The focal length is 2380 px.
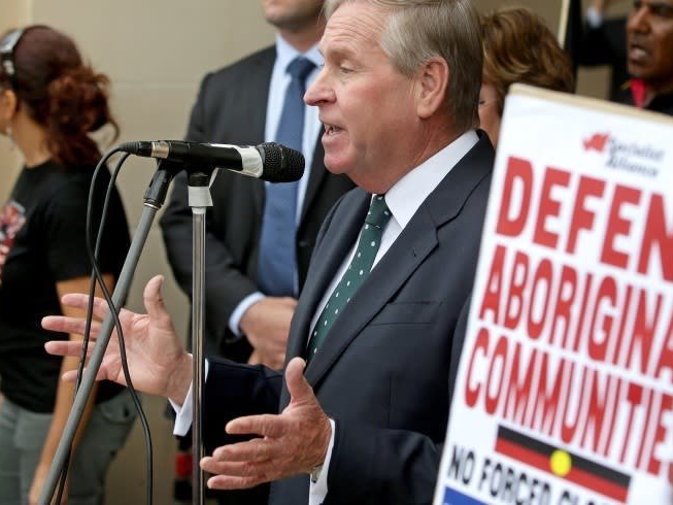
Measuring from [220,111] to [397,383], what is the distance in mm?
3033

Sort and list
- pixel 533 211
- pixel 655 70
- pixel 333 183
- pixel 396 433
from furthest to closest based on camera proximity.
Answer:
pixel 655 70 > pixel 333 183 > pixel 396 433 > pixel 533 211

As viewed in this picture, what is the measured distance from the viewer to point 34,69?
6813 mm

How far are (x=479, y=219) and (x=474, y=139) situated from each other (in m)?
0.37

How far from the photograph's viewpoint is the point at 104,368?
4.24 meters

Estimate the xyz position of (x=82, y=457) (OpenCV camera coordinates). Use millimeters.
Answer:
(-728, 587, 6832)

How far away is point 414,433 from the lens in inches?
158

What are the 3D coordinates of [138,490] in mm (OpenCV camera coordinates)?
(-752, 902, 9043)

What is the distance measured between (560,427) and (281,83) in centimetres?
410

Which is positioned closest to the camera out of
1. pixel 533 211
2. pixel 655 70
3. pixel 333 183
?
pixel 533 211

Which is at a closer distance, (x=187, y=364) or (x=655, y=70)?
(x=187, y=364)

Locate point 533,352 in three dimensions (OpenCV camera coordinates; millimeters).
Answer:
(250, 128, 3023)

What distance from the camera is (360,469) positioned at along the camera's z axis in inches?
153

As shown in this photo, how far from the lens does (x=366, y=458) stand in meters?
3.88

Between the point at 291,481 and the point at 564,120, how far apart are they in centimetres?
174

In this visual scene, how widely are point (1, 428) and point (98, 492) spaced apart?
0.34m

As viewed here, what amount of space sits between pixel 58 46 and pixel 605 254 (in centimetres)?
416

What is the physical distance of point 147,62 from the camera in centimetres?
861

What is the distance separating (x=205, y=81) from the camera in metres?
7.25

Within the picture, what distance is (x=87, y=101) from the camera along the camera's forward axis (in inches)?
269

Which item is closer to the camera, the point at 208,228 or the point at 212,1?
the point at 208,228

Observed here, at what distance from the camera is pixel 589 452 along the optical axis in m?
2.91

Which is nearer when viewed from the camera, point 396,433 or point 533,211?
point 533,211
